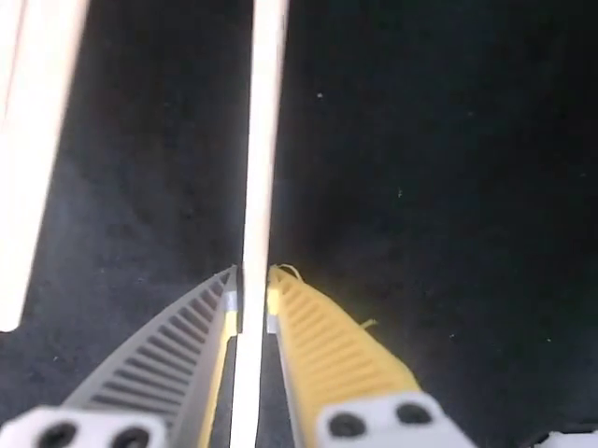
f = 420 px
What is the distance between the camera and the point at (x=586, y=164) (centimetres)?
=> About 11.5 cm
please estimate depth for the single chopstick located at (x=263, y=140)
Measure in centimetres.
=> About 11.7 cm
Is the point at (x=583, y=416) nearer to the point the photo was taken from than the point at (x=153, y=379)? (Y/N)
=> N
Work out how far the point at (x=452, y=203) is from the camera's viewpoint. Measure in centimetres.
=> About 12.1 cm
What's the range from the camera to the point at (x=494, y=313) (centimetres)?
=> About 13.4 cm
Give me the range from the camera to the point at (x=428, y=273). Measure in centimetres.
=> About 13.0 cm
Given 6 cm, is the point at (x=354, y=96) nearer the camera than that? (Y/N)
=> N
